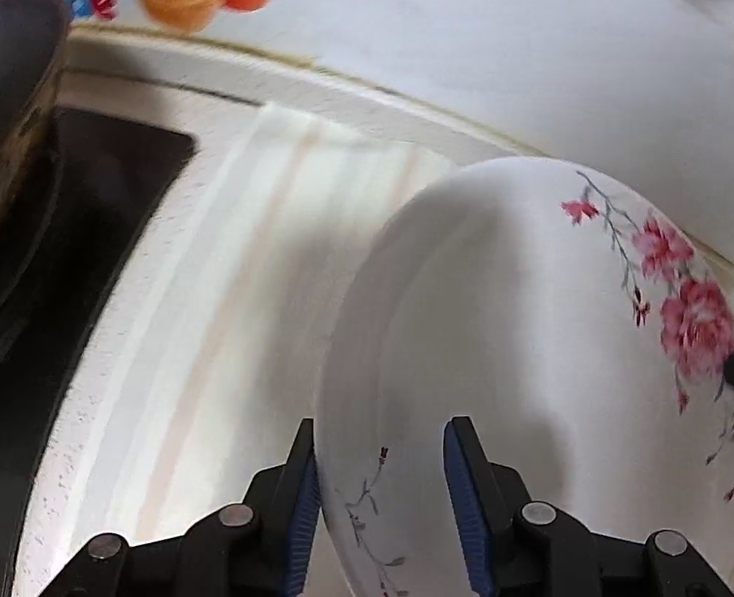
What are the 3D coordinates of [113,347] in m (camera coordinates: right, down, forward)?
(-0.173, 0.032, 0.266)

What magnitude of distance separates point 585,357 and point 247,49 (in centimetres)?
37.1

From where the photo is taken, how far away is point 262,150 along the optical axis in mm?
353

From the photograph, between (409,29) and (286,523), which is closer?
(286,523)

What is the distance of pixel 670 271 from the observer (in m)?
0.163

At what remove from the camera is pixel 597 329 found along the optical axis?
0.554 feet

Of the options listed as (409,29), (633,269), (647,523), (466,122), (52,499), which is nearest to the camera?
(647,523)

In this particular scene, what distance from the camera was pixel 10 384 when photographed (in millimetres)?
232

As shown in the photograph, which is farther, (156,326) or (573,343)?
(156,326)

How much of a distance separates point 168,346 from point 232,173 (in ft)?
0.487

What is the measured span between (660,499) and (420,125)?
1.133 feet

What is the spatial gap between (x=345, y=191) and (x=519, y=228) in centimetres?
21.2

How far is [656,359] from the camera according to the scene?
0.534ft

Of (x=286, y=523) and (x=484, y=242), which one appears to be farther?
(x=484, y=242)

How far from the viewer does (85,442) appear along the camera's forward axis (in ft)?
0.778

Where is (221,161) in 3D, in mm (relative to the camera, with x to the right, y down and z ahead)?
(-120, -112, 340)

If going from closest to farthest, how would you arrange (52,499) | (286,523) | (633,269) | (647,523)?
(286,523) → (647,523) → (633,269) → (52,499)

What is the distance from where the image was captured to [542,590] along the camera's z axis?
0.056m

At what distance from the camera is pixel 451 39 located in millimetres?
306

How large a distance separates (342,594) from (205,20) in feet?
1.529

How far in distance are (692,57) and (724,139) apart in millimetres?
98

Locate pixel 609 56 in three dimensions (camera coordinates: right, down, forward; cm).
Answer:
(18.7, -19.0, 27.1)

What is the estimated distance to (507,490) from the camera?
8.3 cm
